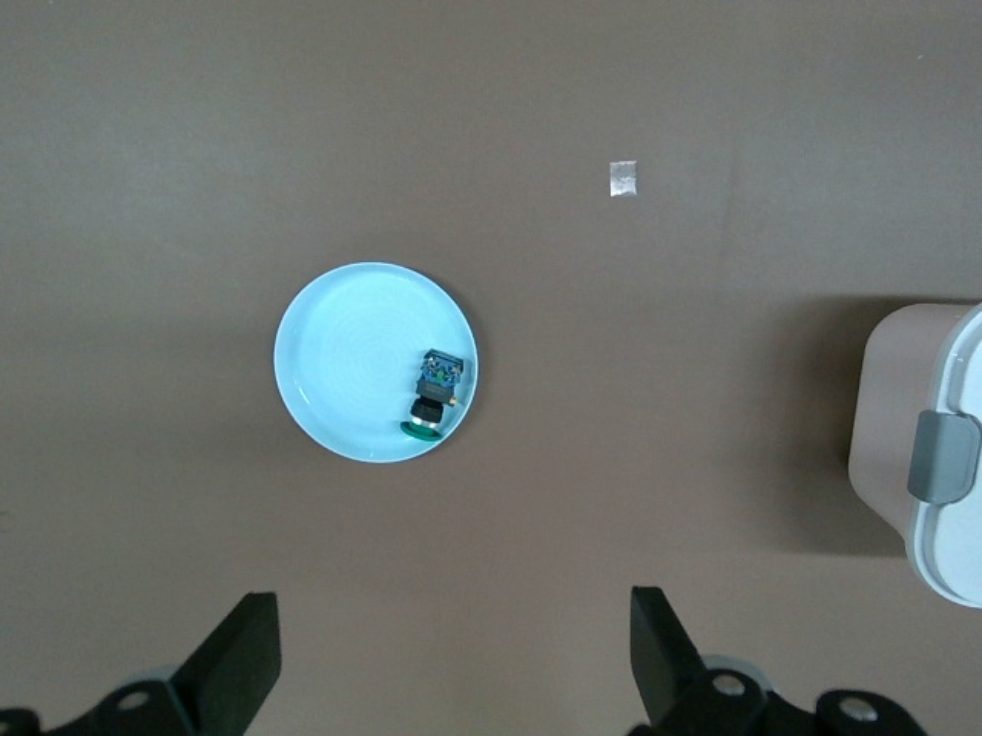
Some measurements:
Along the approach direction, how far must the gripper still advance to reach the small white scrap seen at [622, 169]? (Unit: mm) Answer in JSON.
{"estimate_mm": 372}
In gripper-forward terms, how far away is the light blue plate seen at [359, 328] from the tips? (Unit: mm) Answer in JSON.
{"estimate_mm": 388}
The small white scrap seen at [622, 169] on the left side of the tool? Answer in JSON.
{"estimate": false}
